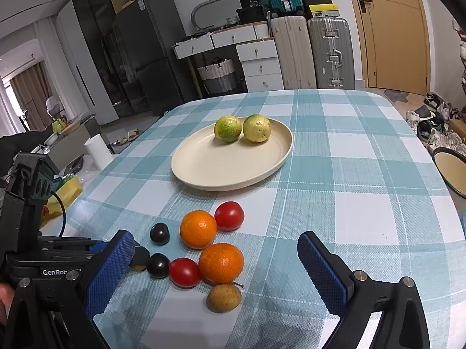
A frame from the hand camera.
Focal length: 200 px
Operator: What's the depth to the speckled green fruit at (227,129)?
Robot: About 333 millimetres
Operator: Can I get the width of the speckled green fruit at (227,129)?
Robot: About 46 millimetres
Operator: If you measured straight from the speckled green fruit at (227,129) to the cream plate at (209,163) with a ruler, what would you get?
Robot: About 68 millimetres
